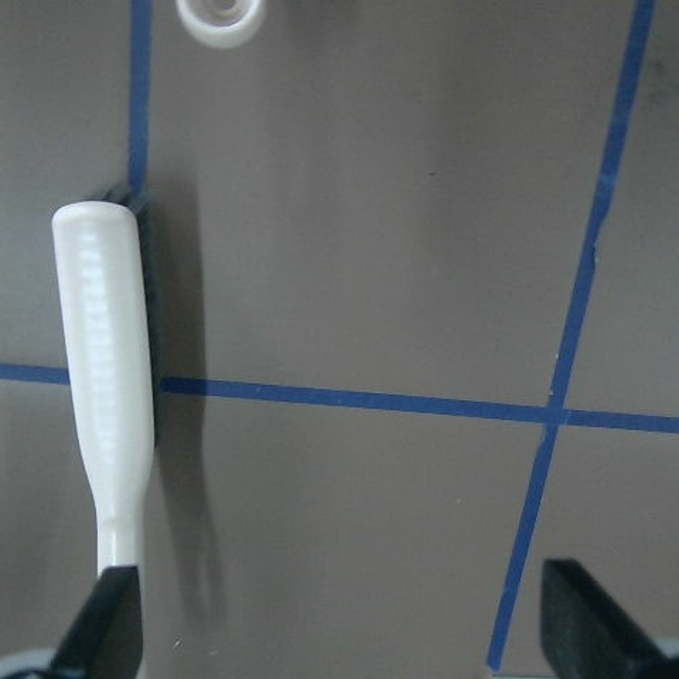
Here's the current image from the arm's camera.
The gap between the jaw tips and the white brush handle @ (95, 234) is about 7.7 in.
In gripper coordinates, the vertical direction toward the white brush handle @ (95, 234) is up.
